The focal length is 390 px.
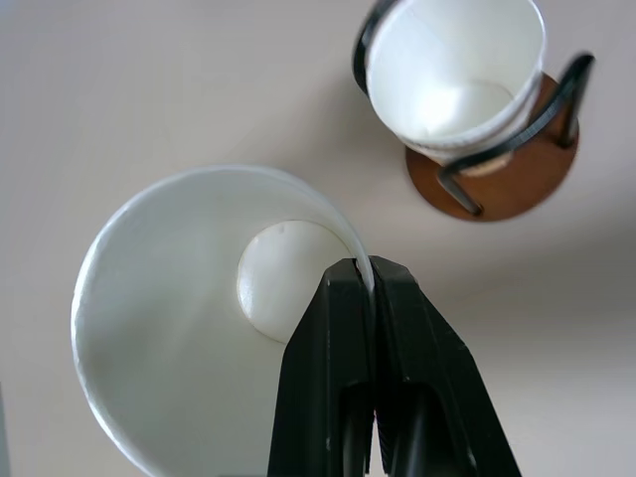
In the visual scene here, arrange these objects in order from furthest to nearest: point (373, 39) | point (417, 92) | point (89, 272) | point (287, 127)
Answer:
point (287, 127), point (417, 92), point (373, 39), point (89, 272)

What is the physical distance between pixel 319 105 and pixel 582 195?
19.2 centimetres

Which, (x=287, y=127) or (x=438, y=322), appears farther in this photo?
(x=287, y=127)

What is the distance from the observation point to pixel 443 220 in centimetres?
26.8

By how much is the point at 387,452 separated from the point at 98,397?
0.06 meters

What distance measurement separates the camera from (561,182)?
0.23m

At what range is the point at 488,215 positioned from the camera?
250mm

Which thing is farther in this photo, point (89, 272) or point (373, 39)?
point (373, 39)

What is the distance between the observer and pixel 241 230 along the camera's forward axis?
0.464 feet

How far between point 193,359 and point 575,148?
23.5 centimetres

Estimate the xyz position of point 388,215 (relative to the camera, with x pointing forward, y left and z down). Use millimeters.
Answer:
(285, -51, -18)

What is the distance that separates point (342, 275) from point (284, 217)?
6.8 cm

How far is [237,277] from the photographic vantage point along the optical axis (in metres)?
0.15

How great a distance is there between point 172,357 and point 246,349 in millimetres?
35

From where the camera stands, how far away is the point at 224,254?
143mm

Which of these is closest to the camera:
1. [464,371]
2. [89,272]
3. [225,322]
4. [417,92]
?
[464,371]

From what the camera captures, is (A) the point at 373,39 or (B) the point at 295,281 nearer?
(B) the point at 295,281

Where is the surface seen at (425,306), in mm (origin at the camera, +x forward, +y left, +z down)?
(71, -19, 12)

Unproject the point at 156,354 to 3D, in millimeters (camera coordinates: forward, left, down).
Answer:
(108, 45, 32)

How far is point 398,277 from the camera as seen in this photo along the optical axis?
78 mm

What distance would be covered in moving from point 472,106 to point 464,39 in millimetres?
55

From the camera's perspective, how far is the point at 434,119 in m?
0.26

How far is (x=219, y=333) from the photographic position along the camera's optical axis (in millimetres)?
140
